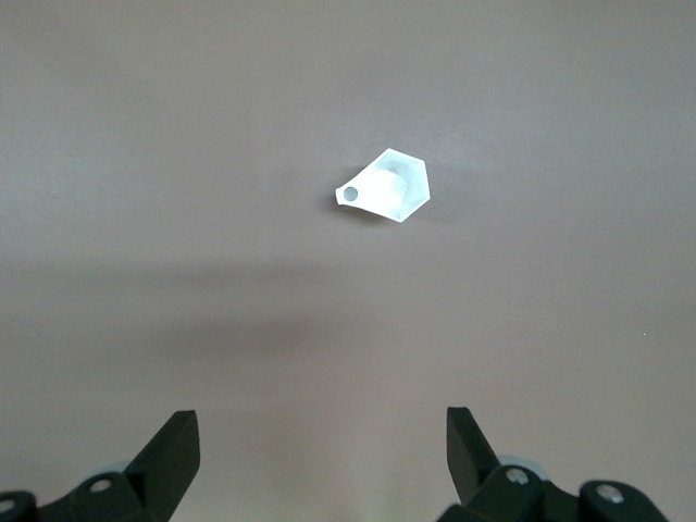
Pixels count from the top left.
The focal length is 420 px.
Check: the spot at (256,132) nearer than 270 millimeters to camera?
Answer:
No
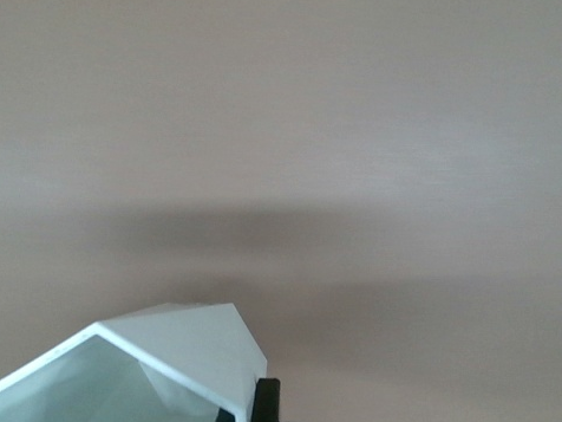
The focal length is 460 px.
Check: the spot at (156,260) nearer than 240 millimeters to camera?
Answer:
No
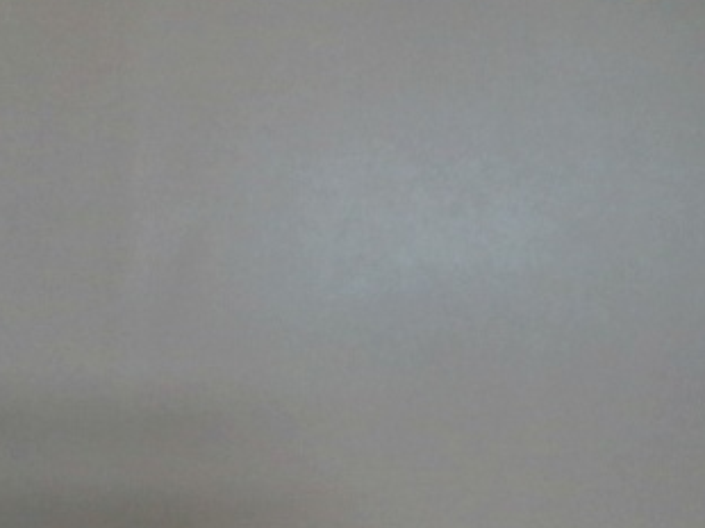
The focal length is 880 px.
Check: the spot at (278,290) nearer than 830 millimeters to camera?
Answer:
Yes
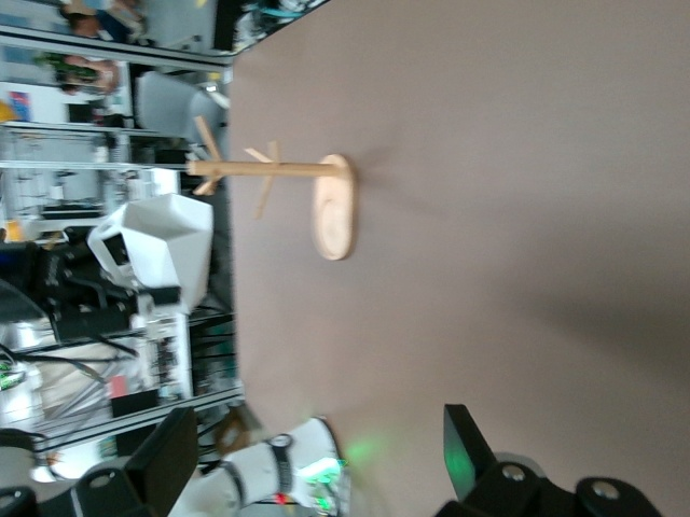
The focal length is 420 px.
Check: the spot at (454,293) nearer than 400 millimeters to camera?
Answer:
No
